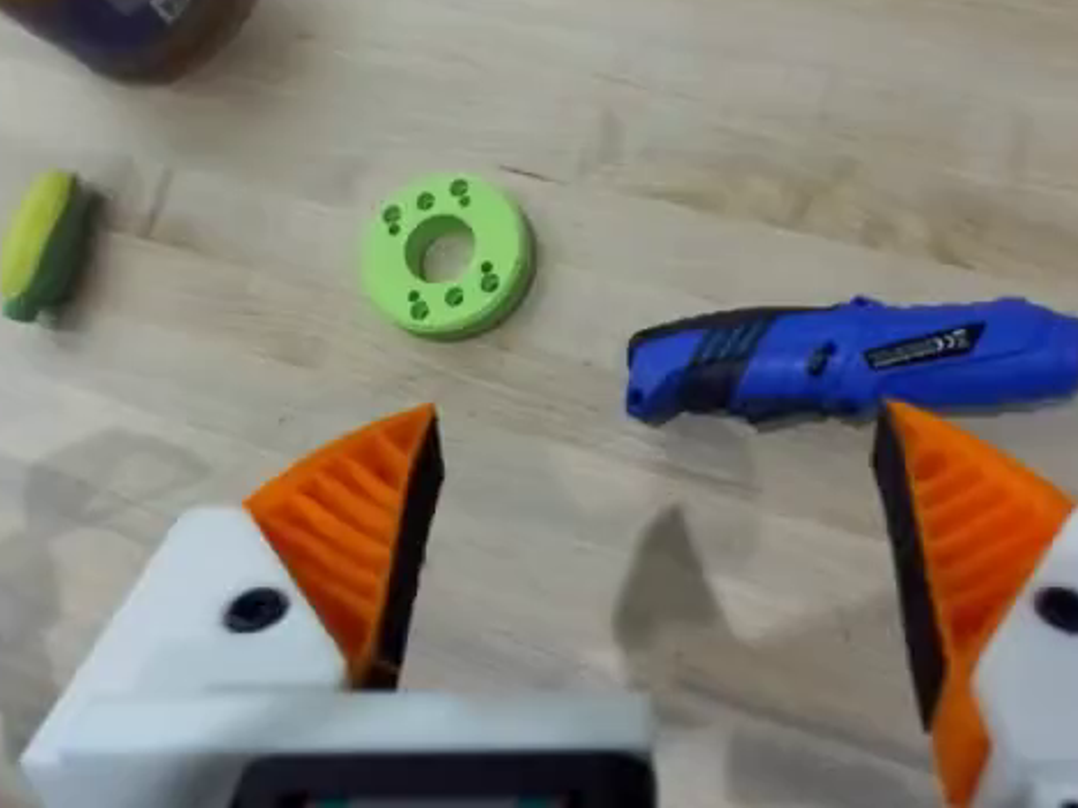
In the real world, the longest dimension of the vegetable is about 3.5 inches.
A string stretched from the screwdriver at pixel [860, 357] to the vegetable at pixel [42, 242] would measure 17.3 inches.
